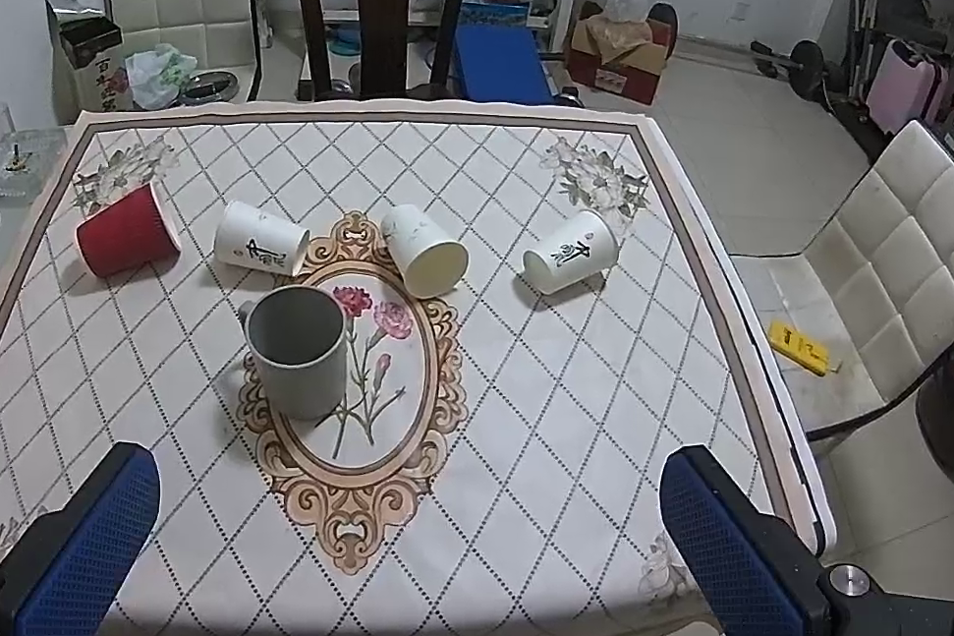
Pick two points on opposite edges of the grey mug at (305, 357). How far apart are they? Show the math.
Actual size ≈ 12.2 cm
Opposite edges: (281, 287), (325, 415)
Size in the image = √((325 - 281)² + (415 - 287)²) = 135 px
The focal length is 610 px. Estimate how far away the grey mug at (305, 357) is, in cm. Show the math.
Distance from the camera = focal length · actual size / size in the image = 610 · 12.2 / 135 = 55.1 cm
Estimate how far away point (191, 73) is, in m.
1.42
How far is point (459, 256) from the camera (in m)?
0.63
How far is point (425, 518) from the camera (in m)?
0.49
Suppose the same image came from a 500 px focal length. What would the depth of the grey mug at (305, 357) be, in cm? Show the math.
Distance from the camera = focal length · actual size / size in the image = 500 · 12.2 / 135 = 45.2 cm
